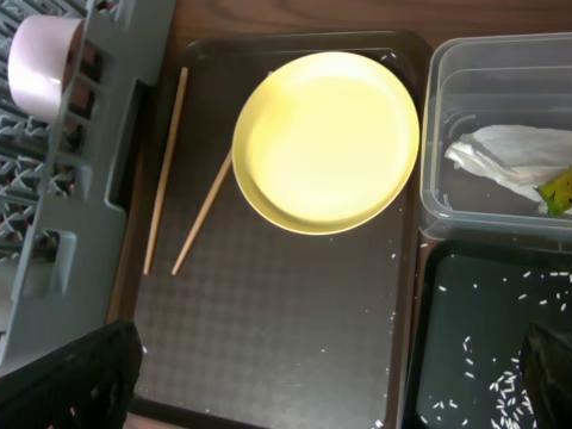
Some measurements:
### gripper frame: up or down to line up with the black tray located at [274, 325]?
down

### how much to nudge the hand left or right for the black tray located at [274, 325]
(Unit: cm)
5.0 centimetres left

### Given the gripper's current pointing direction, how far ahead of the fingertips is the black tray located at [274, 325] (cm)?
about 22.0 centimetres

